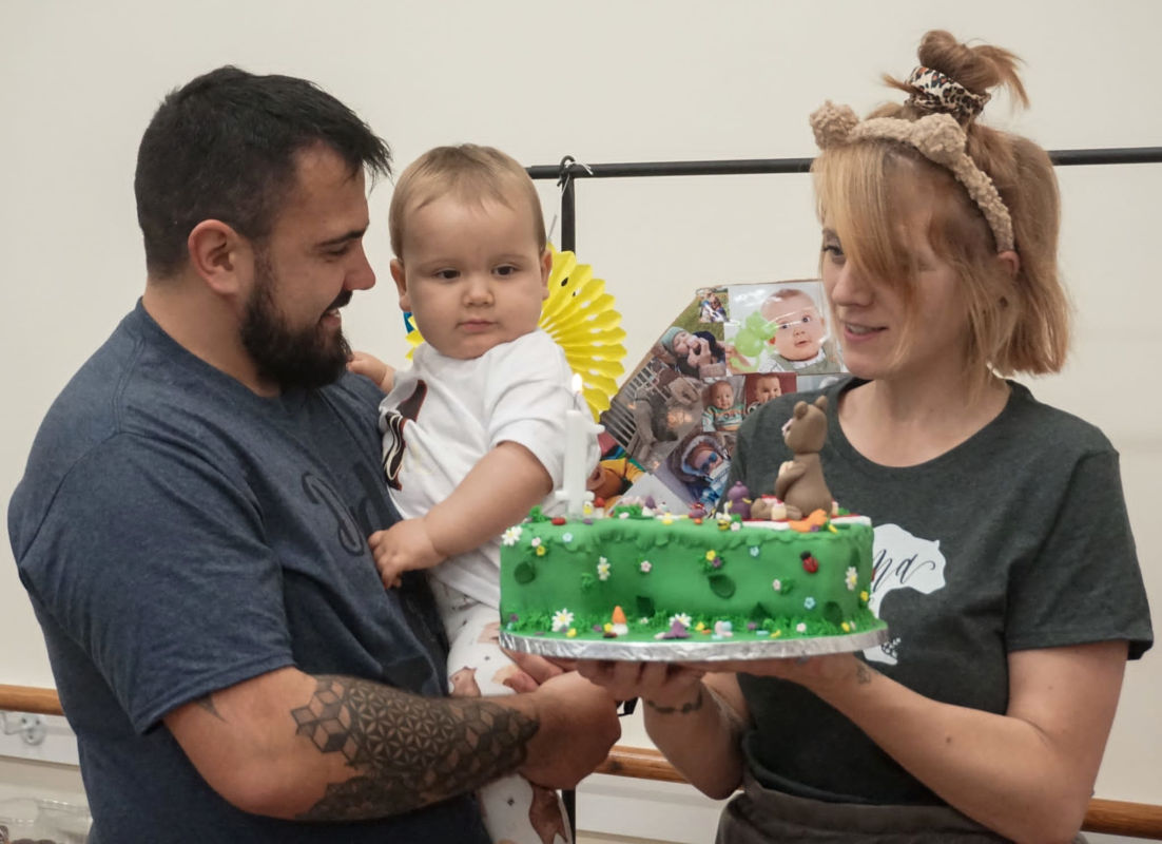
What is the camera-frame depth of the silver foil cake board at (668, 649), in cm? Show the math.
Edges: (502, 646), (877, 646)
Real span parallel to the image plane ≈ 31.9 cm
Span in the image = 877 - 502 = 375 px
Focal length ≈ 1280 px
Distance from the camera = focal length · real span / span in the image = 1280 · 31.9 / 375 = 108.9 cm
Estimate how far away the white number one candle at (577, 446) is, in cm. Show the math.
Edges: (581, 379), (565, 513)
Real span parallel to the image plane ≈ 12.6 cm
Span in the image = √((581 - 565)² + (513 - 379)²) = 135 px
Distance from the camera = focal length · real span / span in the image = 1280 · 12.6 / 135 = 119.5 cm
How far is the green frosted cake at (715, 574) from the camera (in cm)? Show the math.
Edges: (500, 582), (870, 582)
Real span parallel to the image plane ≈ 33.6 cm
Span in the image = 870 - 500 = 370 px
Distance from the camera = focal length · real span / span in the image = 1280 · 33.6 / 370 = 116.2 cm
